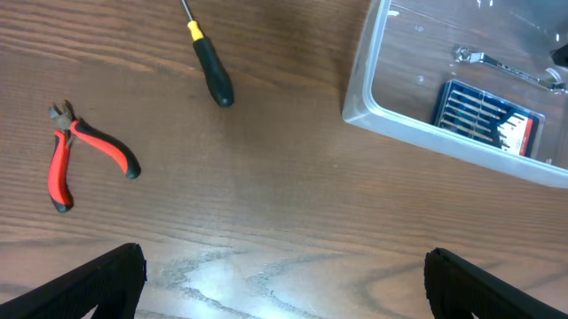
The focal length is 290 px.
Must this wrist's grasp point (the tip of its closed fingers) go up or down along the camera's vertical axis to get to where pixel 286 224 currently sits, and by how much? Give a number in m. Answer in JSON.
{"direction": "down", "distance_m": 0.036}

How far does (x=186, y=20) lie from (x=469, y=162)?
37.2 cm

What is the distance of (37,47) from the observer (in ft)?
0.97

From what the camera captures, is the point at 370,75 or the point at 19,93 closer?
the point at 370,75

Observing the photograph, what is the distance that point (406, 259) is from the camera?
0.33 metres

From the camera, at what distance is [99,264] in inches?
2.98

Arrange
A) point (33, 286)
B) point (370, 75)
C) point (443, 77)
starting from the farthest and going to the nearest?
point (443, 77) > point (33, 286) > point (370, 75)

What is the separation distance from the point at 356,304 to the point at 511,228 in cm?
21.7

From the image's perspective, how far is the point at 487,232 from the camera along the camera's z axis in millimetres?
348

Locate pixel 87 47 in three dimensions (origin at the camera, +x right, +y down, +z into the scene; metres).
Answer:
(-0.211, -0.121, 0.302)

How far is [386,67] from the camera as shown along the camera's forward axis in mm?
344

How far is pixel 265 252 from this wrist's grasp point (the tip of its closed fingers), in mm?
229

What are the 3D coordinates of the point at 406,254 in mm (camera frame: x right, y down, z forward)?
(140, 109, 334)

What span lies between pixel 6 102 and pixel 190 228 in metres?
0.22

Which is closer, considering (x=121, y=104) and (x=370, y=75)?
(x=370, y=75)

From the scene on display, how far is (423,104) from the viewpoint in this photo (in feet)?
1.14

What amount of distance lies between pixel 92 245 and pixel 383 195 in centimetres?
31.7

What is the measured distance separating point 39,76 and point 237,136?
211 millimetres

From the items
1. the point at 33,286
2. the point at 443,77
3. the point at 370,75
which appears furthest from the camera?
the point at 443,77

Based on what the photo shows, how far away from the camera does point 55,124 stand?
0.962 feet

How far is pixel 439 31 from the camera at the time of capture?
1.168 ft

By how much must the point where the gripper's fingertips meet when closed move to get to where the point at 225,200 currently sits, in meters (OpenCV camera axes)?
(-0.064, 0.009, 0.216)

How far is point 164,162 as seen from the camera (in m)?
0.30

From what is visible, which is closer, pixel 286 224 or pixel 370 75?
pixel 370 75

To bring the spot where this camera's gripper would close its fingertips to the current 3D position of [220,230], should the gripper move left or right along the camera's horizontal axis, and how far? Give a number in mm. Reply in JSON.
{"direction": "left", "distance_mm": 69}

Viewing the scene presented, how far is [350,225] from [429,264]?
238mm

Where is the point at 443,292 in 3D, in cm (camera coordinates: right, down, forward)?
(4.7, 3.9, 8.5)
